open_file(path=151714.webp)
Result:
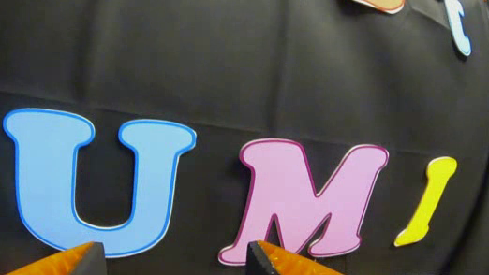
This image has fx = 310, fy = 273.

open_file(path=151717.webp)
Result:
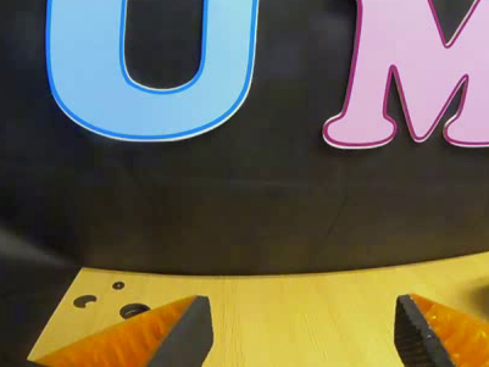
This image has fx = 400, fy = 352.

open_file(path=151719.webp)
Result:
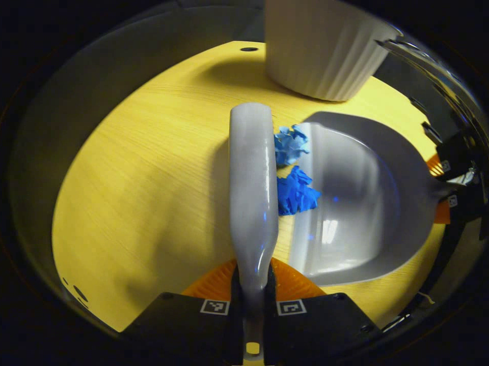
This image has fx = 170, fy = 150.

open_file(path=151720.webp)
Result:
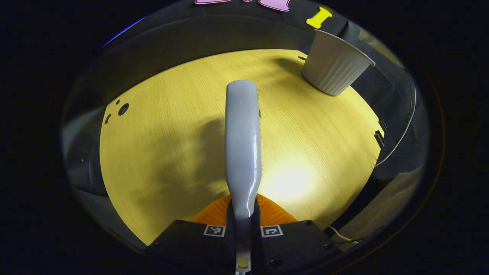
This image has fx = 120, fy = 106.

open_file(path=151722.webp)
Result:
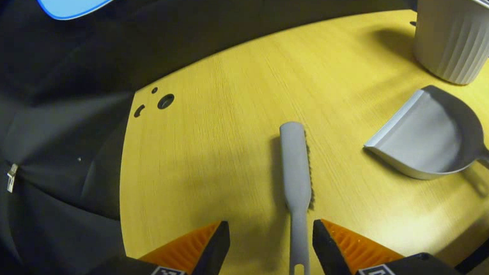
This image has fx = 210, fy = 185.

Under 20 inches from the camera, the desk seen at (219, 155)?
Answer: Yep
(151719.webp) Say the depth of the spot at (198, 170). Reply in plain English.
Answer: The spot at (198, 170) has a depth from the camera of 6.9 inches.
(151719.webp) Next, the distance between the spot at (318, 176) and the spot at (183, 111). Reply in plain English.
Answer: The distance from the spot at (318, 176) to the spot at (183, 111) is 8.2 inches.
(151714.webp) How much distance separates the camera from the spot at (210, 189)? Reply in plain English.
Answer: From the lens, the spot at (210, 189) is about 18.0 inches away.
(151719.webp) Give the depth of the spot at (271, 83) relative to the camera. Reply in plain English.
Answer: Relative to the camera, the spot at (271, 83) sits at a depth of 8.7 inches.
